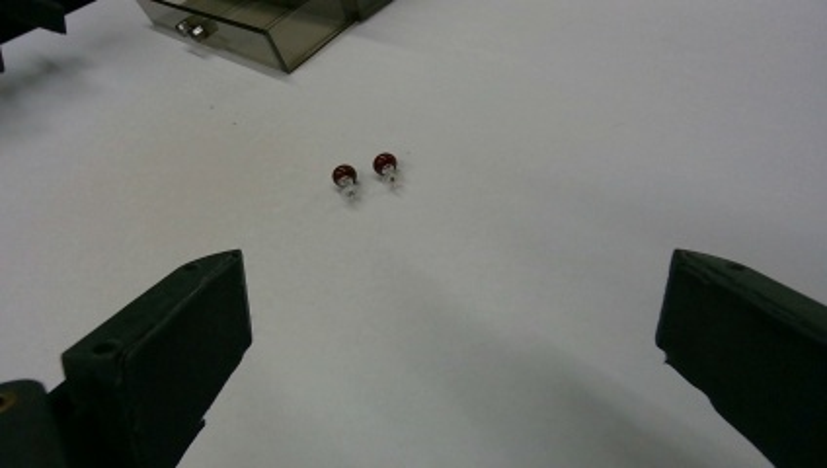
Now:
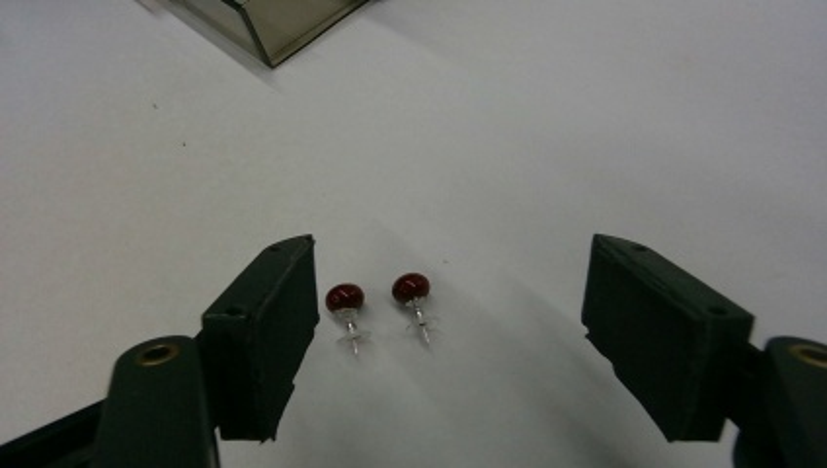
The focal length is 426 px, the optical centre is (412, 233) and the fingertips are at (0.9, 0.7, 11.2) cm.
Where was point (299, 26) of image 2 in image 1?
[305, 44]
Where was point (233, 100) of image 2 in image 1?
[264, 96]
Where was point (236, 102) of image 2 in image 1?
[267, 96]
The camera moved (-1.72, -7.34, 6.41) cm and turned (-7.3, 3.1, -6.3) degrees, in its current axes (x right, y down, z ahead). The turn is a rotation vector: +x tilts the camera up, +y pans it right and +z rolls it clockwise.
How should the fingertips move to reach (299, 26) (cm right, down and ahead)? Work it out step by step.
Match in image 1: (305, 44)
Lens distortion: small
Corrected for the turn = (305, 44) rotated by (7.3, -3.1, 6.3) degrees = (298, -42)
Shift in y = -42 - 26 = -68 px
Pixels from centre = -42 - 233 = -275 px
Depth = (focal length * move down - pixels from centre * move ahead) / shift = (426 * (-7.34) - (-275) * 6.41) / (-68) = (-3126.84 - (-1762.75)) / (-68) = -1364.09 / (-68) = 20.1 cm
Right of the camera = (x - centre x) * depth / focal length = (299 - 412) * 20.1 / 426 = -5.3 cm
Down from the camera = (y - centre y) * depth / focal length = (26 - 233) * 20.1 / 426 = -9.8 cm
From the fingertips = (right, down, depth) - fingertips = (-5.3, -9.8, 20.1) - (0.9, 0.7, 11.2) = (-6.2, -10.5, 8.9) cm
Is that point where the fingertips would close? no
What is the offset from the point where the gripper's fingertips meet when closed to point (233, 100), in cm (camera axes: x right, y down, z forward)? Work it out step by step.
Match in image 1: (264, 96)
Lens distortion: small
Corrected for the turn = (264, 96) rotated by (7.3, -3.1, 6.3) degrees = (249, 11)
Shift in y = 11 - 100 = -89 px
Pixels from centre = 11 - 233 = -222 px
Depth = (focal length * move down - pixels from centre * move ahead) / shift = (426 * (-7.34) - (-222) * 6.41) / (-89) = (-3126.84 - (-1423.02)) / (-89) = -1703.82 / (-89) = 19.1 cm
Right of the camera: about -8.2 cm
Down from the camera: about -6.1 cm
From the fingertips = (right, down, depth) - fingertips = (-8.2, -6.1, 19.1) - (0.9, 0.7, 11.2) = (-9.1, -6.8, 7.9) cm
Is that point where the fingertips would close? no
